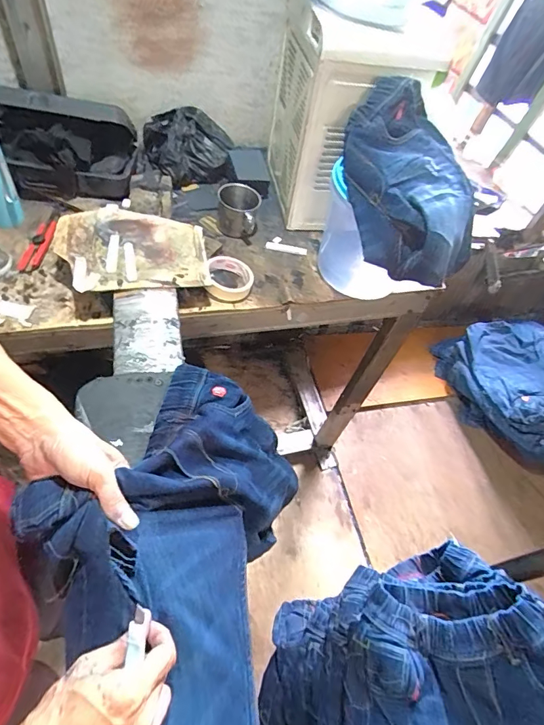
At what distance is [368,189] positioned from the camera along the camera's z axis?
25.92 inches

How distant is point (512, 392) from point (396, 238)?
4.219 ft

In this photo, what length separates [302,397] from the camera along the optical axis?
1636 millimetres

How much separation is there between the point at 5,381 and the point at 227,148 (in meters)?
0.762

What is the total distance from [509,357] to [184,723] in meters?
1.750

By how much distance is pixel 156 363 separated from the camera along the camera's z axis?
0.609 metres

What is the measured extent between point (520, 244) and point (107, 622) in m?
2.022

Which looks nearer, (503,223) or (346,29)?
(346,29)

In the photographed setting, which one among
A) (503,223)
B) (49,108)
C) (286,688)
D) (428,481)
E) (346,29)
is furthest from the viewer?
(503,223)

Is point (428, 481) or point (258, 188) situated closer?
point (258, 188)

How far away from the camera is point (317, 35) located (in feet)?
2.193

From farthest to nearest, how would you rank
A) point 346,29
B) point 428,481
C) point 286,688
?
point 428,481 → point 286,688 → point 346,29

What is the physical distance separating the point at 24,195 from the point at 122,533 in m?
0.736

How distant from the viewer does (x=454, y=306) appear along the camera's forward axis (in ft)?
6.654

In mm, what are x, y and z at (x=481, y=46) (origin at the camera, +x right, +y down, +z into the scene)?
(961, -1449, 1909)

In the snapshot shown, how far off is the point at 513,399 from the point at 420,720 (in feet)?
4.281

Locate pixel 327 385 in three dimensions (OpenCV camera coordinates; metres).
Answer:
(0.239, 0.099, 1.829)

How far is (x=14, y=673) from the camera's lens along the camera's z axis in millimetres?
380

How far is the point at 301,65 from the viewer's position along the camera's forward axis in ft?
2.420

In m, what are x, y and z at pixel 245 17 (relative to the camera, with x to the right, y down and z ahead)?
(-0.057, -0.750, 0.904)

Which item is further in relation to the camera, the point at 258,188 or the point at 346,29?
the point at 258,188

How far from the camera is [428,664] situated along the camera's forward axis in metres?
0.577

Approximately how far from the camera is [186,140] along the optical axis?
0.907m
